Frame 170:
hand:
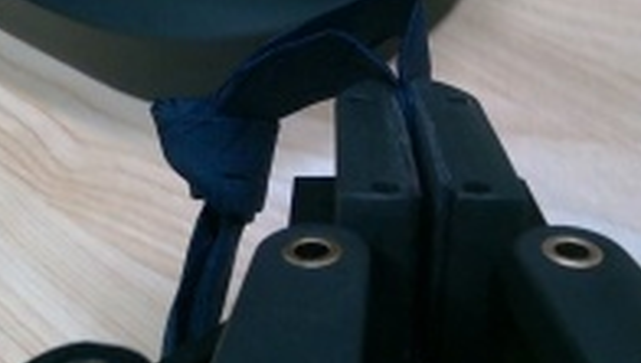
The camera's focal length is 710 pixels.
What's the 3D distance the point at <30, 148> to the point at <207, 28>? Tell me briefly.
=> Best guess: 6.1 centimetres.
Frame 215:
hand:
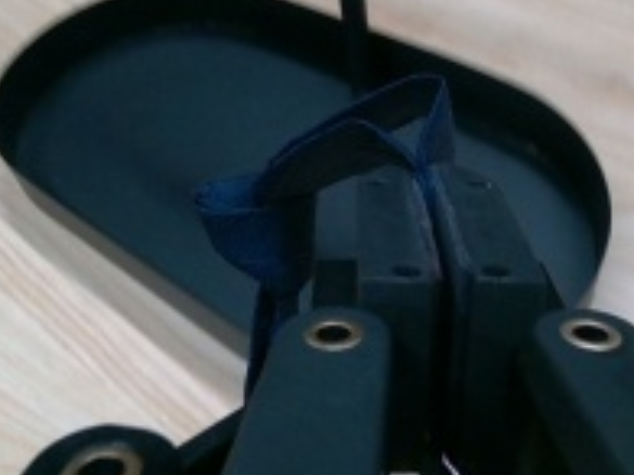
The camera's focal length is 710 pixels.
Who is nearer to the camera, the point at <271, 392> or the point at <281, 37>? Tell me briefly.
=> The point at <271, 392> is closest.
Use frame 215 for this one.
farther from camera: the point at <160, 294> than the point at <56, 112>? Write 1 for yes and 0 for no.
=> 0
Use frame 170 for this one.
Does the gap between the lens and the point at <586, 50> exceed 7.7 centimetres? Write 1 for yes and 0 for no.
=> 1
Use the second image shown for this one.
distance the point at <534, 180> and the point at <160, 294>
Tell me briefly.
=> Straight line: 15.9 centimetres.
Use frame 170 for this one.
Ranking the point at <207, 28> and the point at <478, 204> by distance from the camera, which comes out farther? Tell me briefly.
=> The point at <207, 28> is farther.
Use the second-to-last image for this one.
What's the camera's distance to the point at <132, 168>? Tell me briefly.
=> It's about 19.2 centimetres away.
